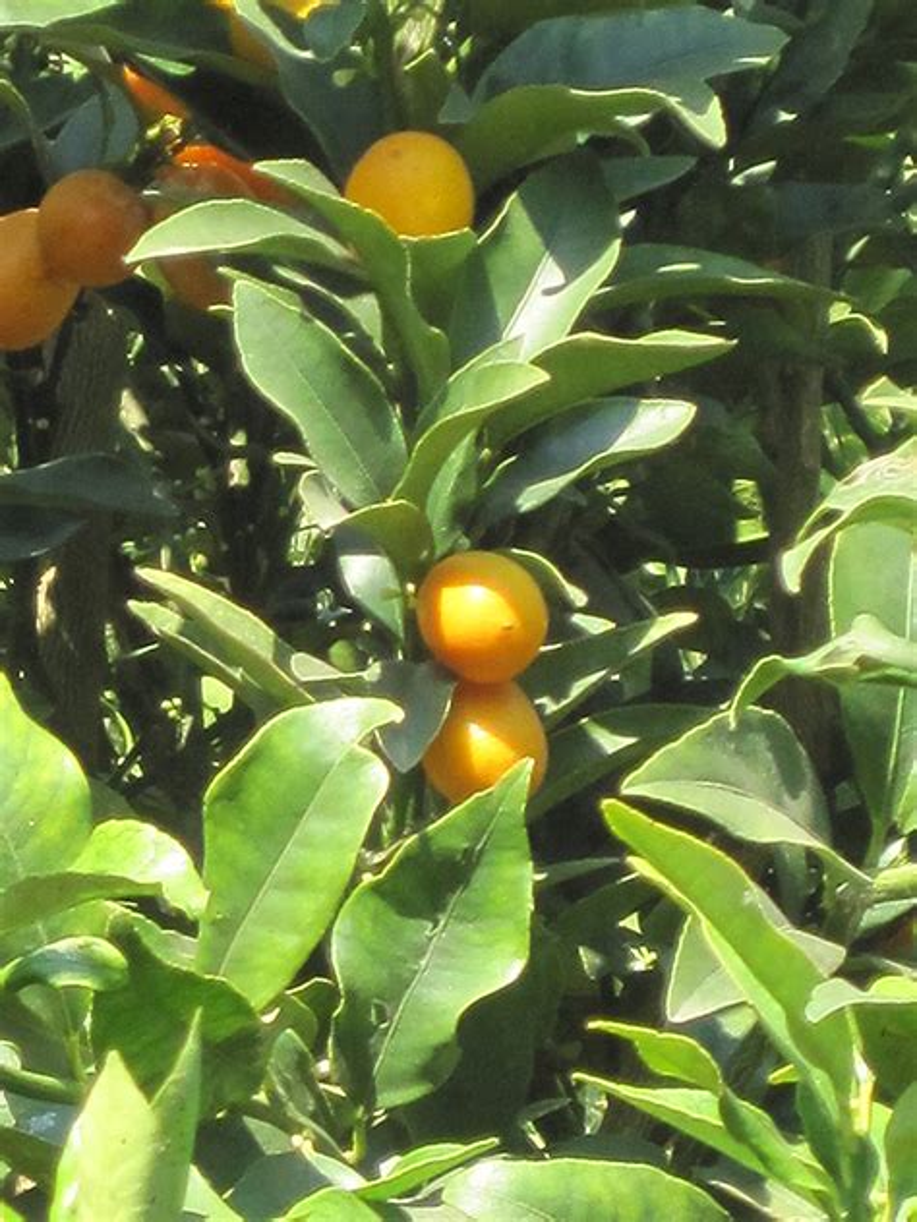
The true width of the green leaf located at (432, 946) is 38 mm.
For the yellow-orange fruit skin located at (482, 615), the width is 30 mm.
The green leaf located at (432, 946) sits 704 mm from the camera.
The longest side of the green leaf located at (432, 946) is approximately 79 mm.
